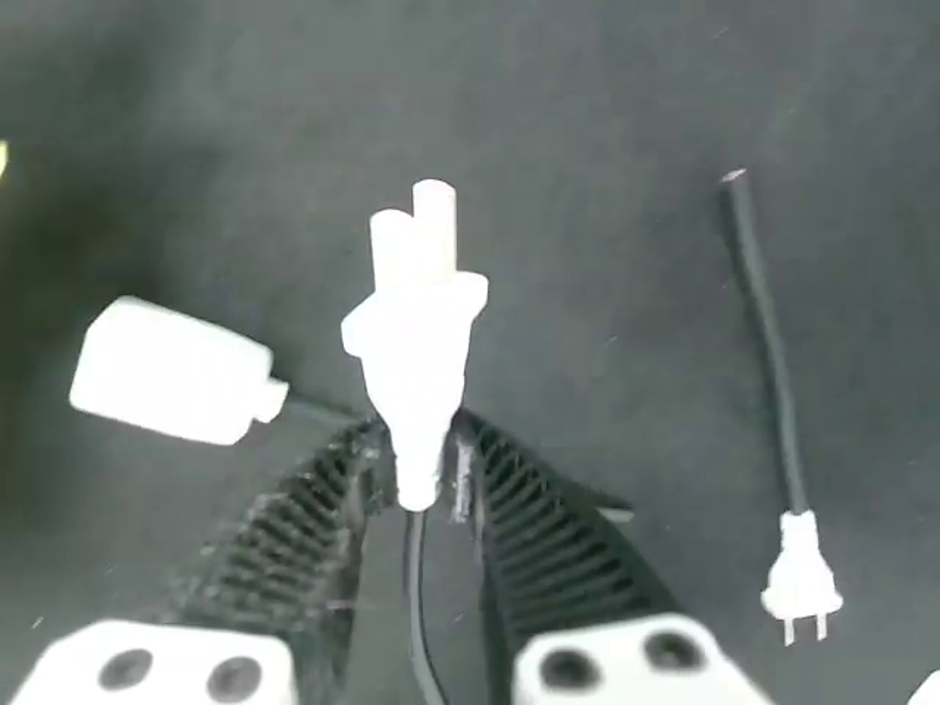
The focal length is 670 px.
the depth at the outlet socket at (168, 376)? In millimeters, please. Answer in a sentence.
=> Along the camera's viewing axis, the outlet socket at (168, 376) is 193 mm out.
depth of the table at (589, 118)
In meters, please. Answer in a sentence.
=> In this image, the depth of the table at (589, 118) is roughly 0.187 m.
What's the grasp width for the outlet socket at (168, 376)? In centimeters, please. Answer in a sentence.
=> The real width of the outlet socket at (168, 376) is roughly 3.6 cm.
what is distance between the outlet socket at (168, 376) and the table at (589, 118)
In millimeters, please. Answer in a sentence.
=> The estimated distance from the table at (589, 118) to the outlet socket at (168, 376) is 141 mm.
